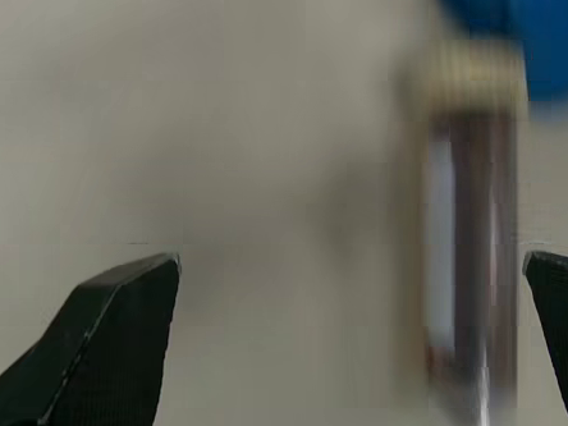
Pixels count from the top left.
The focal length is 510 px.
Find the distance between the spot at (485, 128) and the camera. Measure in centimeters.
16.1 centimeters
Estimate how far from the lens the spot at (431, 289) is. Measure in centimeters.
16.5 centimeters
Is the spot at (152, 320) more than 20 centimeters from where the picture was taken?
No
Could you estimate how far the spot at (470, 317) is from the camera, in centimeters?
15.2 centimeters
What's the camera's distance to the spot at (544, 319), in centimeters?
9.2 centimeters
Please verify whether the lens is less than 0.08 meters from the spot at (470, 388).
No
